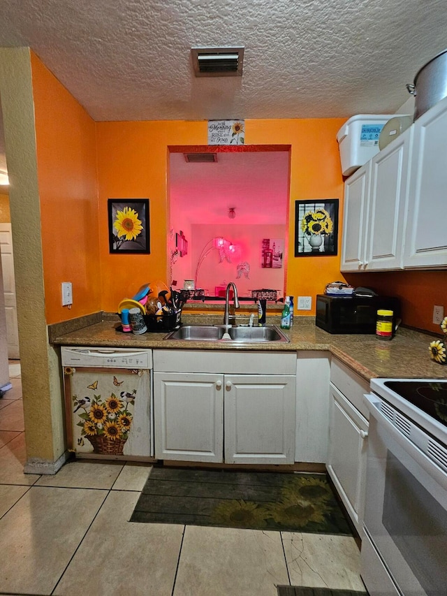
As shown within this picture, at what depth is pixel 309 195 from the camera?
1.93m

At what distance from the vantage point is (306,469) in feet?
5.15

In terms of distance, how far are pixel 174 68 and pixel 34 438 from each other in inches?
93.1

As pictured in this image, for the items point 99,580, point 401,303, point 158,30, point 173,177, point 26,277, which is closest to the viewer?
point 99,580

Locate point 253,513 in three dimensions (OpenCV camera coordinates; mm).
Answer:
(155, 1127, 1290)

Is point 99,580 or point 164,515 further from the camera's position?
point 164,515

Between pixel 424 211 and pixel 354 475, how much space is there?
1268 millimetres

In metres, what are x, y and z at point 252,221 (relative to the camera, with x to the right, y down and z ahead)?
(0.64, -1.69, 5.45)

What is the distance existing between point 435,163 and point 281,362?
120 centimetres

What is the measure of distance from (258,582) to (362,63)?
2.57m

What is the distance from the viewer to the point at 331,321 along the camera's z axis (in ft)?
5.41

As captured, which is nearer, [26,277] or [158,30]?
[158,30]

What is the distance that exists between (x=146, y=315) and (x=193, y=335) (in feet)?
1.35

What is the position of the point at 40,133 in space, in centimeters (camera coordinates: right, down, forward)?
(-104, -94, 141)

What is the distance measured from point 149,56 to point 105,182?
93cm

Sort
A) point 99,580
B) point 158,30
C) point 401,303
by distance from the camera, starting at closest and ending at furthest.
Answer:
1. point 99,580
2. point 158,30
3. point 401,303

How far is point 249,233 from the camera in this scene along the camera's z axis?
5.66m

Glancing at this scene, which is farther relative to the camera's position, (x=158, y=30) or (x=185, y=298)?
(x=185, y=298)

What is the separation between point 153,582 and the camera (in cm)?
100

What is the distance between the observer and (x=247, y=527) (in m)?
1.22

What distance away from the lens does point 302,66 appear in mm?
1390

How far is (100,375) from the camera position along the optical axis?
5.07 ft

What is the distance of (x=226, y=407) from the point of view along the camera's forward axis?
1499 millimetres
